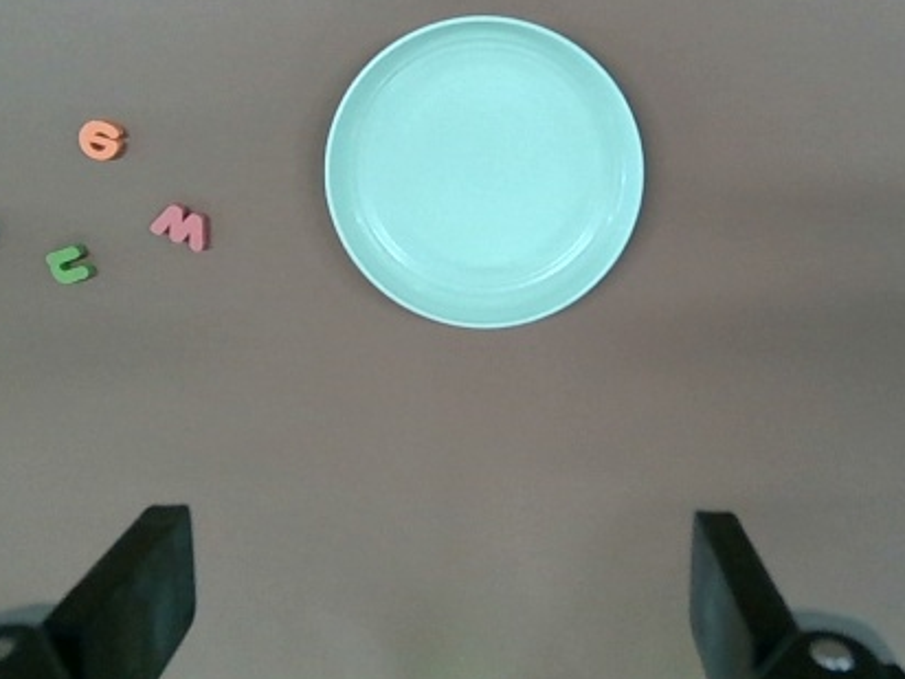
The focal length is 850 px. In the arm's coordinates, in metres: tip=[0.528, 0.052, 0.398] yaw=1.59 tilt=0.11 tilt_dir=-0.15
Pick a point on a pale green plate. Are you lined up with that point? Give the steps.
Pale green plate: at (484, 172)
Going straight down, the gripper lands at: (495, 174)
Error right in the image ≈ -0.007 m
Error up in the image ≈ 0.001 m
Image right, in the arm's axes = (cos(yaw), sin(yaw)) = (cos(1.59), sin(1.59)) = (-0.019, 1.000)
Image up, in the arm's axes = (-sin(yaw), cos(yaw)) = (-1.000, -0.019)
Move = error right · image right + error up · image up = -0.007 · (-0.019, 1.000) + 0.001 · (-1.000, -0.019) = (-0.001, -0.007) m
Goal = tip + move = (0.528, 0.052) + (-0.001, -0.007) = (0.527, 0.045) m
Distance to move = √((-0.001)² + (-0.007)²) = 0.007 m
Lined up (within 0.02 m)? 0.007 < 0.02, so yes
